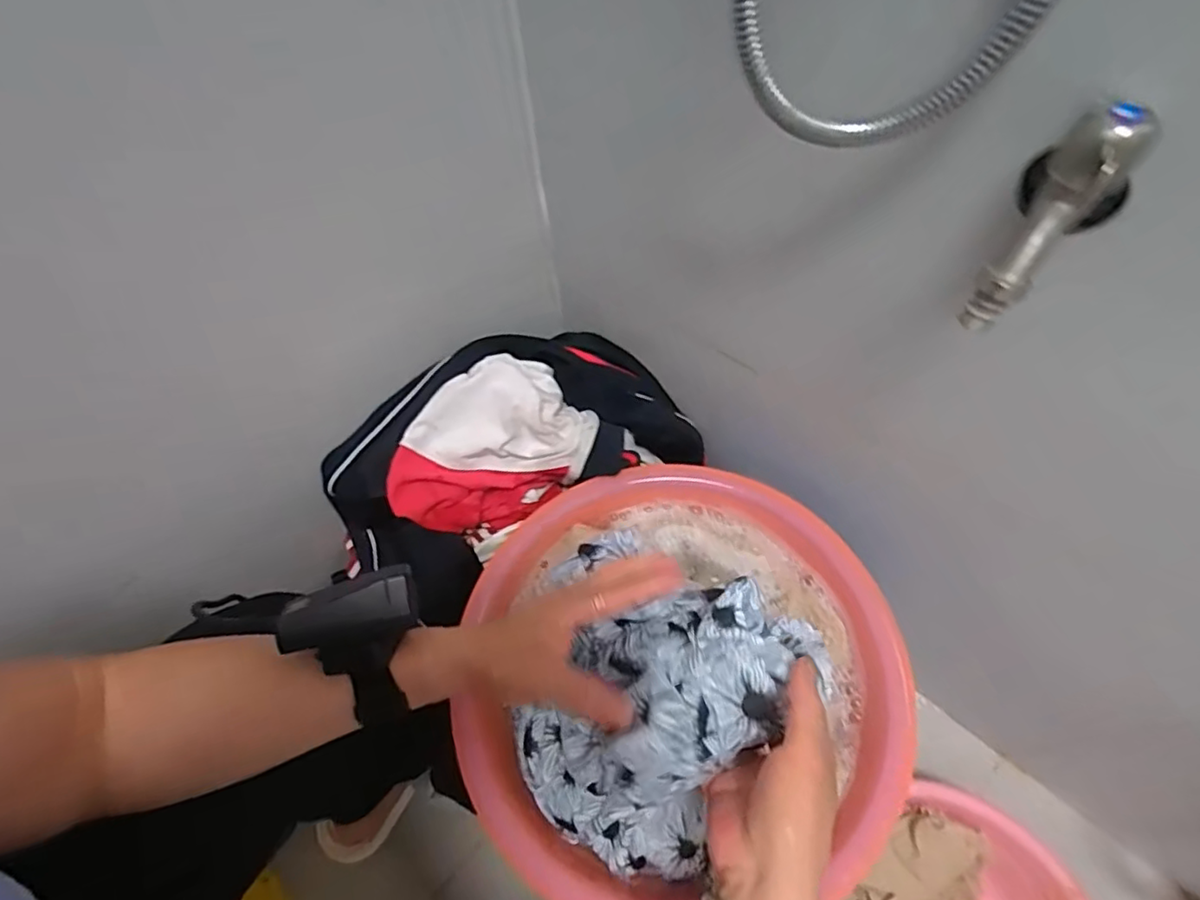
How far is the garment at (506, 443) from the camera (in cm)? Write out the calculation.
Edges: (397, 517), (551, 368)
True span: about 19.8 cm
Span in pixels = sqrt((551 - 397)^2 + (517 - 368)^2) = 214 px
Focal length: about 620 px
Depth = focal length * true span / span in pixels = 620 * 19.8 / 214 = 57.4 cm
